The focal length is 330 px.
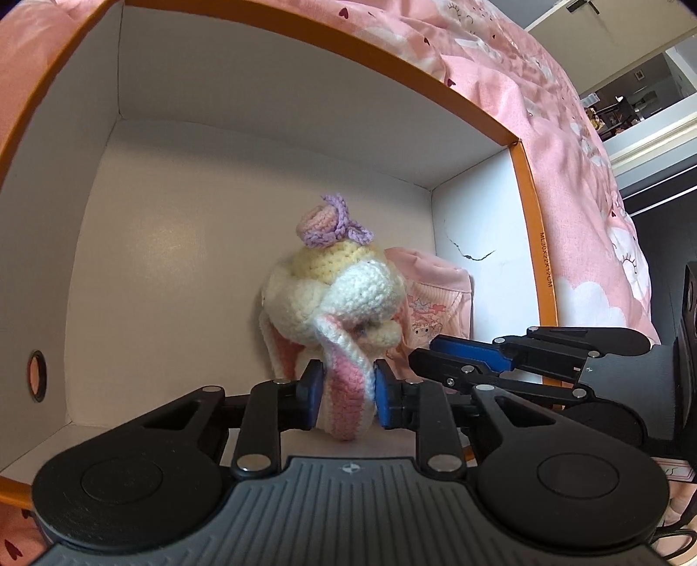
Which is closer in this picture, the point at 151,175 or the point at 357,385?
the point at 357,385

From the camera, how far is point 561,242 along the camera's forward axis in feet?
0.860

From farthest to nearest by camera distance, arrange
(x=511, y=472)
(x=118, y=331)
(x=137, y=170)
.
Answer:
1. (x=137, y=170)
2. (x=118, y=331)
3. (x=511, y=472)

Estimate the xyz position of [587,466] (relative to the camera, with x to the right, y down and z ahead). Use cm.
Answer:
(5.0, 3.7, 4.7)

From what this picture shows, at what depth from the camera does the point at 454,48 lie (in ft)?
1.412

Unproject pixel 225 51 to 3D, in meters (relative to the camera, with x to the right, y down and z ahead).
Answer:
(-0.070, -0.135, 0.137)

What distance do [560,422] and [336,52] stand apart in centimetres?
19.8

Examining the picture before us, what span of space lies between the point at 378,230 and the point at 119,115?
22.9 centimetres

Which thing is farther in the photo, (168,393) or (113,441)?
(168,393)

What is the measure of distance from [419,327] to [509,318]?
71 mm

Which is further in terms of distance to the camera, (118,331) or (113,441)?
(118,331)

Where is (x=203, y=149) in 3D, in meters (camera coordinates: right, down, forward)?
(-0.104, -0.100, 0.200)

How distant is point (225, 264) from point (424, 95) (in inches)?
6.75

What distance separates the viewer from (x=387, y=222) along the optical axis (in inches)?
10.80

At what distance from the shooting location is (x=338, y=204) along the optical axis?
169 millimetres

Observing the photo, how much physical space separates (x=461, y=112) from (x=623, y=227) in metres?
0.547

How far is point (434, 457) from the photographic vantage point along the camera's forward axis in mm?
61

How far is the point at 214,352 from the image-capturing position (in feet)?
0.595

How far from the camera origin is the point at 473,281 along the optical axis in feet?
0.850

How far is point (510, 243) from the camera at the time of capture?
9.00 inches

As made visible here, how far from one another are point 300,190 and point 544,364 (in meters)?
0.206

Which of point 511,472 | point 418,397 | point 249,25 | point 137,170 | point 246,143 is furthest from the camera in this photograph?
point 246,143

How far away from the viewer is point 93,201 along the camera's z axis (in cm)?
15.4
